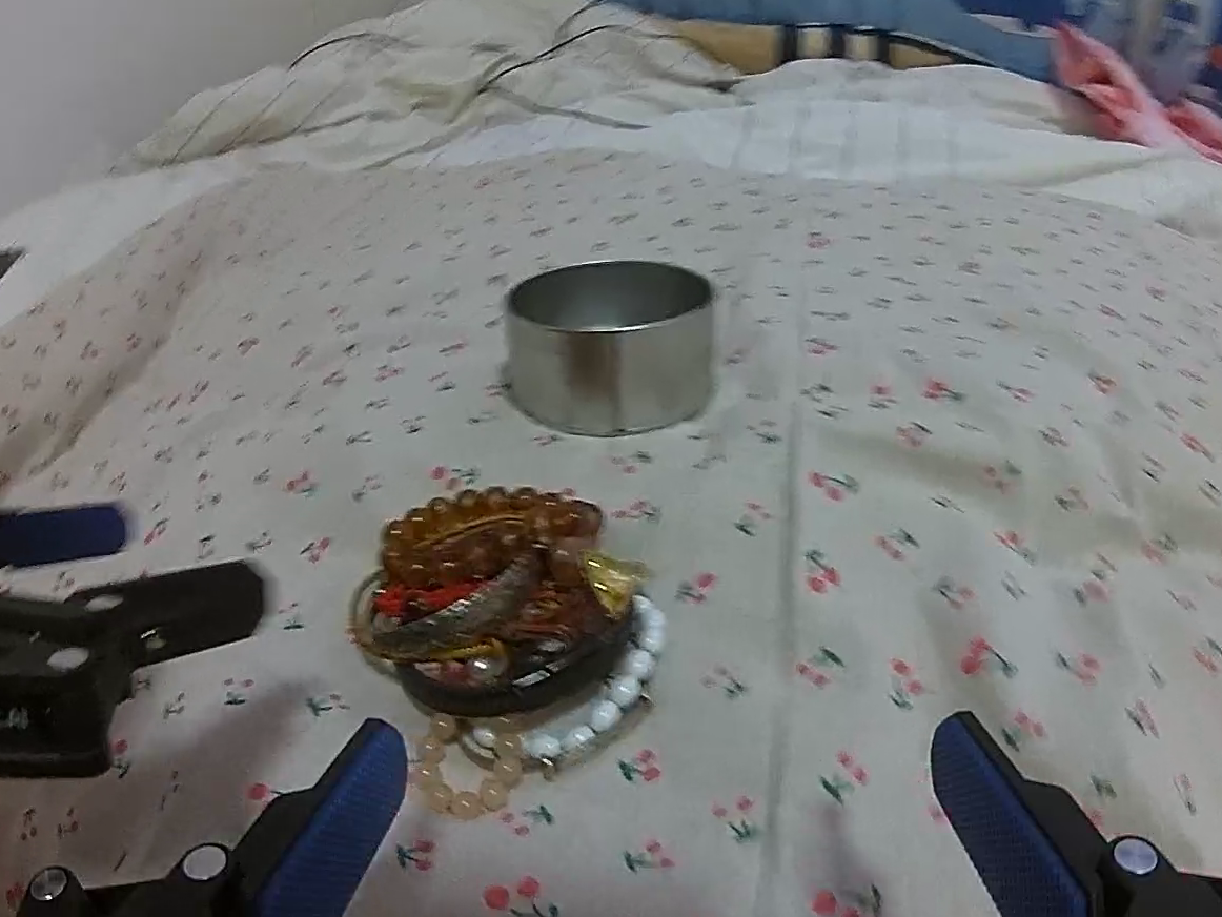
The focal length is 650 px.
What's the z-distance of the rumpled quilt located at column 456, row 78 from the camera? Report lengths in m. It's about 0.672 meters away.
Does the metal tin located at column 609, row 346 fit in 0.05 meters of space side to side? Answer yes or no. no
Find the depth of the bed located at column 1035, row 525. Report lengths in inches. I'd say 8.8 inches.
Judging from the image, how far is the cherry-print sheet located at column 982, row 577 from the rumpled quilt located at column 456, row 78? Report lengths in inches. About 35.0 inches, straight-line.
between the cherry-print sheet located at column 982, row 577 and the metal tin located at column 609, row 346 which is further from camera The metal tin, by depth.
